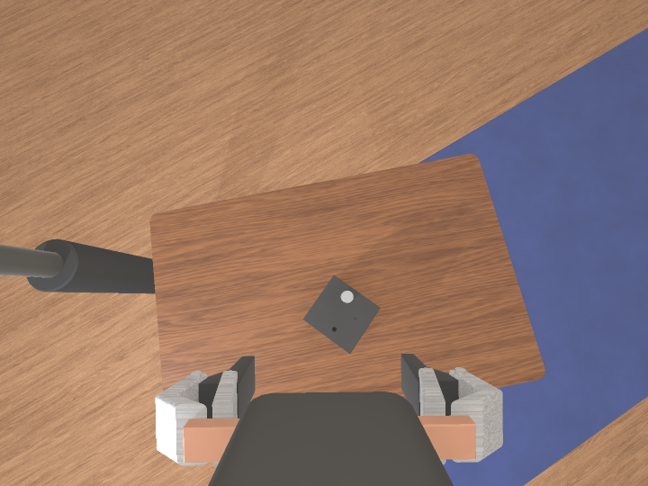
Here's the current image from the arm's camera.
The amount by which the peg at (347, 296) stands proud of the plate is 2 centimetres.
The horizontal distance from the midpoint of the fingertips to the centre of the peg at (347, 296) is 5 centimetres.
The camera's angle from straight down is 11°.
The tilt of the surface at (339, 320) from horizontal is 0°.
